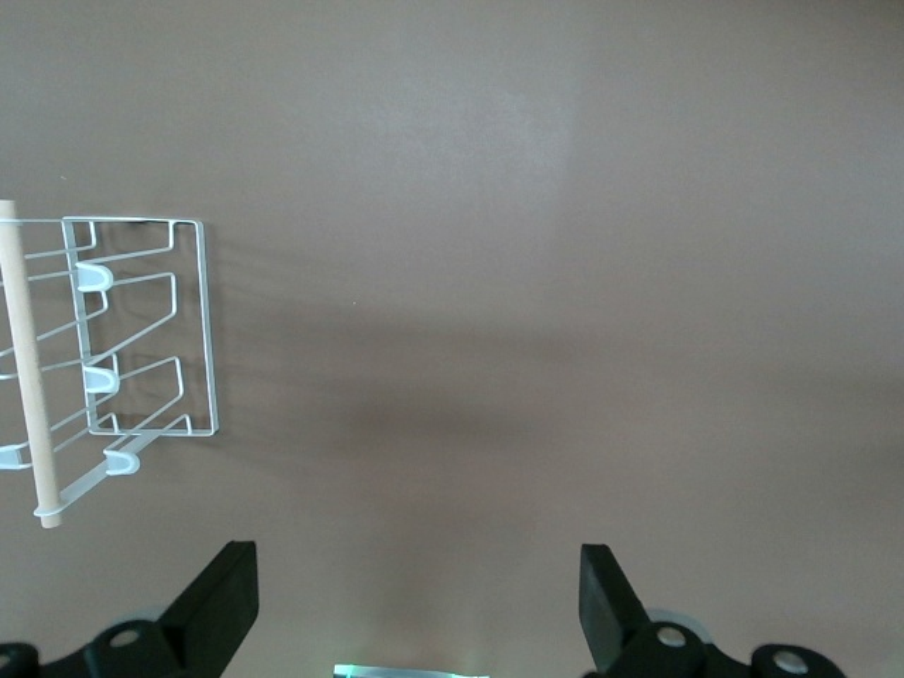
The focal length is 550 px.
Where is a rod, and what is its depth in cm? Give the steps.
Location: (28, 383)
Edges: (3, 199), (51, 527)
Size in pixels = sqrt((51 - 3)**2 + (527 - 199)**2) = 331 px
Physical size ~ 25.2 cm
Depth = focal length * physical size / size in pixels = 550 * 25.2 / 331 = 41.9 cm
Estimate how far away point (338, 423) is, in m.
0.595
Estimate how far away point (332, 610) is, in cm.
65.6
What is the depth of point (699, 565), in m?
0.651
